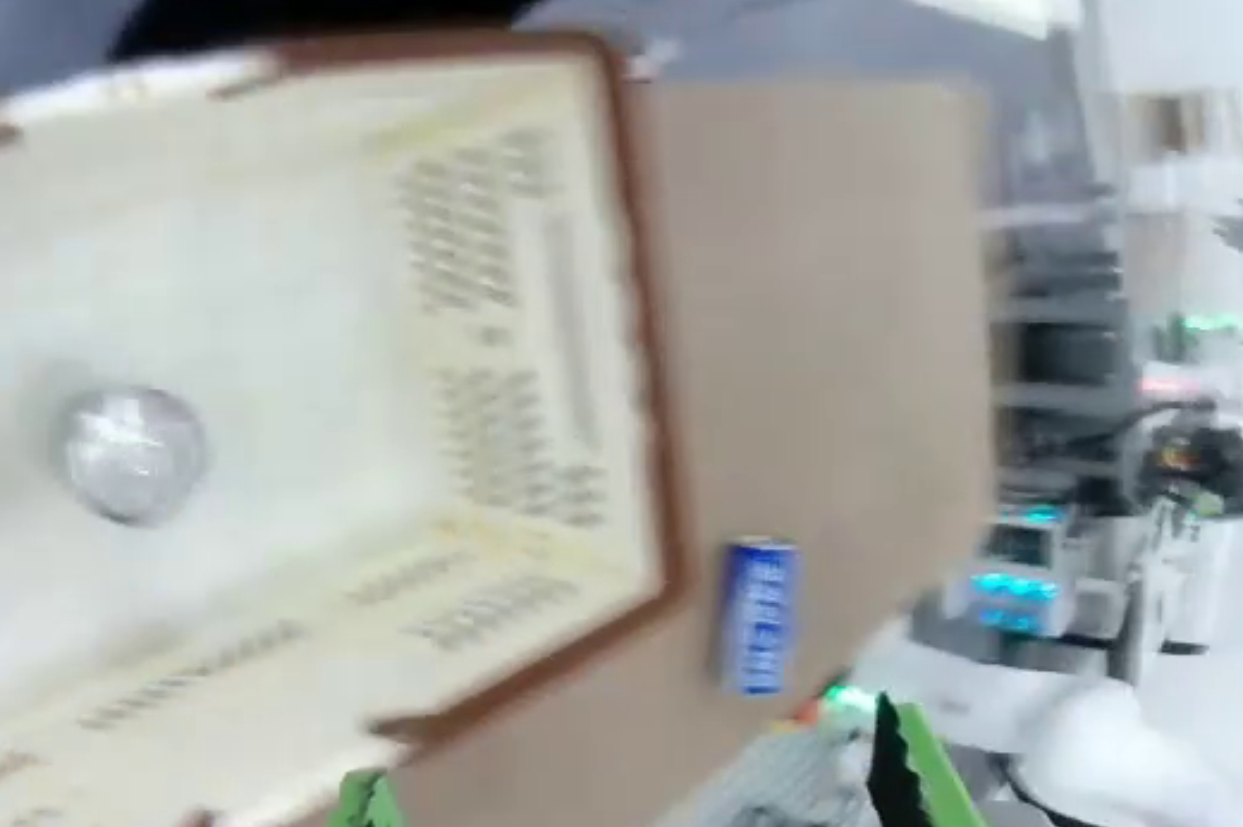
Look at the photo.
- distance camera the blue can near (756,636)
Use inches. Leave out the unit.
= 28
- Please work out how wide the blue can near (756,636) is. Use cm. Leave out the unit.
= 6
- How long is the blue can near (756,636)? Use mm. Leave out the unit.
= 134
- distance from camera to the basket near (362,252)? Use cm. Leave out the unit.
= 47
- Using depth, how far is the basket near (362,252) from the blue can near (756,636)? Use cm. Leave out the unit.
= 44
